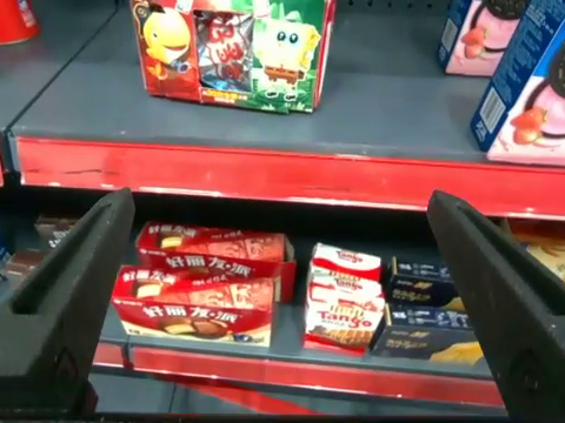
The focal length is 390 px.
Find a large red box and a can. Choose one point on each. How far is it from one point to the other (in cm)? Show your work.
Large red box: pixel (238, 253), depth ≈ 62.8 cm
Can: pixel (2, 18), depth ≈ 43.2 cm
Gap across the image ≈ 38.6 cm
Depth gap = 62.8 - 43.2 = 19.6 cm
Distance = sqrt(gap across the image^2 + depth gap^2) = sqrt(38.6^2 + 19.6^2) = 43.3 cm
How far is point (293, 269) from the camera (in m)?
0.65
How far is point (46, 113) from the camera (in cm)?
35.0
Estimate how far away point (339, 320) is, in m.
0.61
